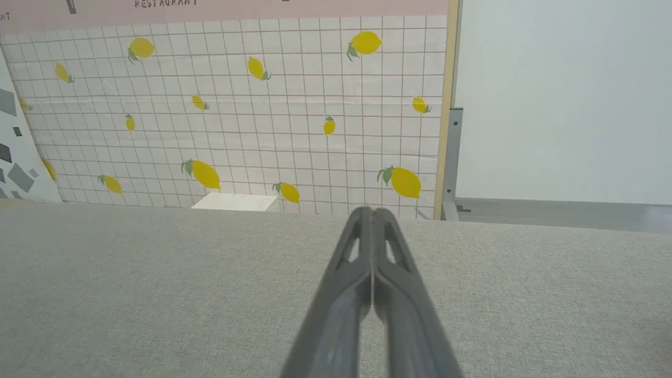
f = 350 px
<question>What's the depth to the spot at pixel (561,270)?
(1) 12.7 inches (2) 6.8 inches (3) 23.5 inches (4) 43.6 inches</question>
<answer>1</answer>
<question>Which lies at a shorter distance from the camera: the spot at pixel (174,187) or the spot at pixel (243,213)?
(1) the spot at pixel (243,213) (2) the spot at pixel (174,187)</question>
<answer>1</answer>
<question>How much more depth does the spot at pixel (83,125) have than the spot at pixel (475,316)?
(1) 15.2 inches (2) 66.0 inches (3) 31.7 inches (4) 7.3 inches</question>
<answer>3</answer>
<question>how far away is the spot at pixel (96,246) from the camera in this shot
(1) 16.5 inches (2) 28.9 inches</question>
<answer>1</answer>
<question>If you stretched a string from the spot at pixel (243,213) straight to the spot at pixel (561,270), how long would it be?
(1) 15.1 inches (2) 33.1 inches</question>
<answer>1</answer>
